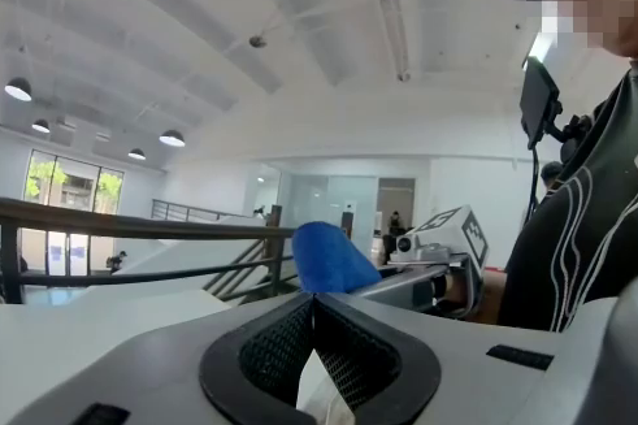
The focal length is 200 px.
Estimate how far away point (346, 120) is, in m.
3.21
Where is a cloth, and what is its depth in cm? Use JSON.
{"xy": [328, 261], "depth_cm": 14.8}
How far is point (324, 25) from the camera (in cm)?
228.9
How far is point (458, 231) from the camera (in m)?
0.17
